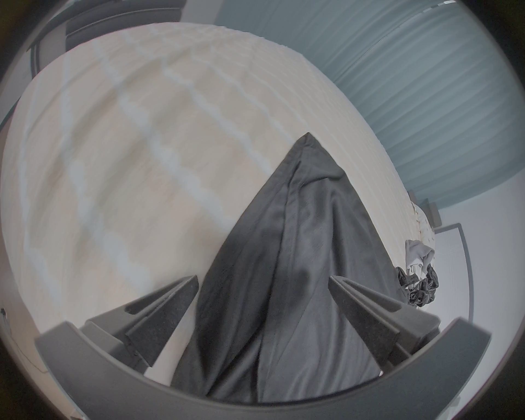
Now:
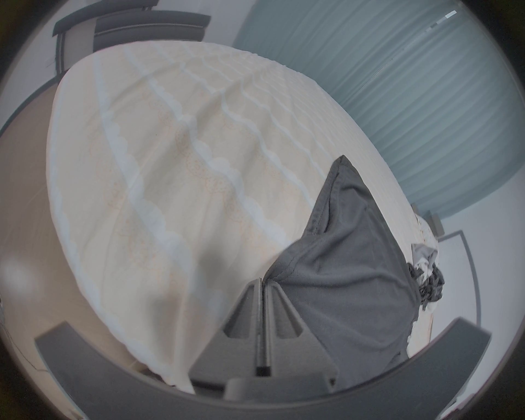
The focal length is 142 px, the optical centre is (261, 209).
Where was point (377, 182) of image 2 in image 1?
[368, 169]
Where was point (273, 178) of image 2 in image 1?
[150, 194]
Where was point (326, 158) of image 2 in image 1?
[284, 137]
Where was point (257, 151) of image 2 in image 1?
[138, 154]
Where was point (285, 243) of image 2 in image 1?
hidden
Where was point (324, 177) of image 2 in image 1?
[268, 172]
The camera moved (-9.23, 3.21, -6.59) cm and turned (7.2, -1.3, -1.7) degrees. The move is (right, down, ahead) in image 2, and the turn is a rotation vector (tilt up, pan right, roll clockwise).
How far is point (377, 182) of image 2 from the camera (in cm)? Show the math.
Match in image 1: (368, 169)
Lens distortion: too large to triangulate
Estimated depth ≈ 41.9 cm
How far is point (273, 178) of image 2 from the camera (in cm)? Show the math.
Match in image 1: (150, 194)
Lens distortion: too large to triangulate
Estimated depth ≈ 15.7 cm
